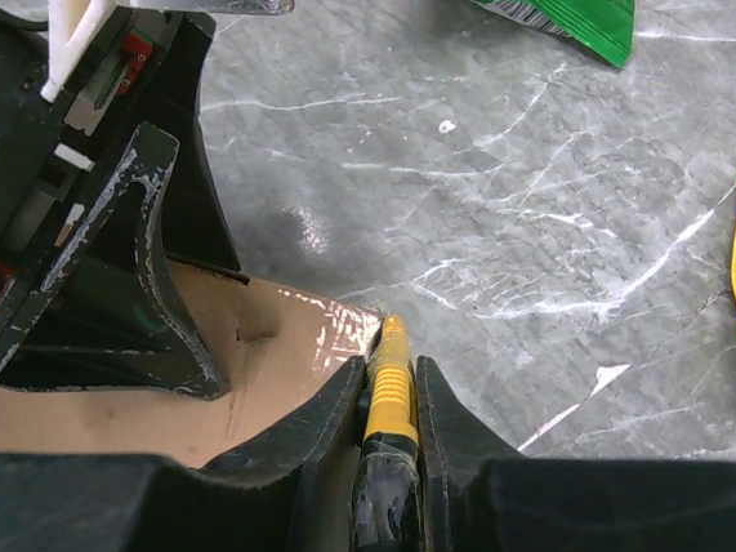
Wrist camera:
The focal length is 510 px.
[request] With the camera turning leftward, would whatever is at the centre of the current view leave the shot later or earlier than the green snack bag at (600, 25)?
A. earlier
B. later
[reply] B
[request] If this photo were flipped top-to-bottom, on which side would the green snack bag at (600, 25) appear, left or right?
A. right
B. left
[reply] A
